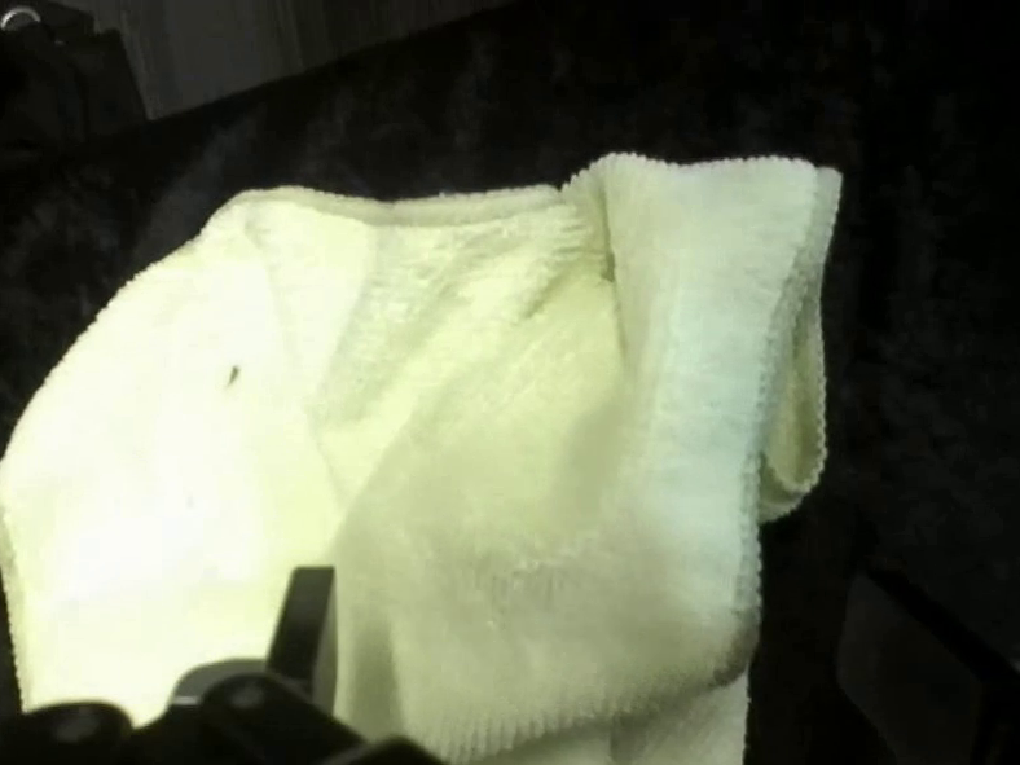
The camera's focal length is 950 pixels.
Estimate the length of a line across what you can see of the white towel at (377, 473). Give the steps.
True size ≈ 18.4 cm
Edges: (7, 452), (800, 497)
Size in pixels = √((800 - 7)² + (497 - 452)²) = 794 px
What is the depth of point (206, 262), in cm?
23.1
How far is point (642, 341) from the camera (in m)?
0.173
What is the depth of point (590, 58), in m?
0.240
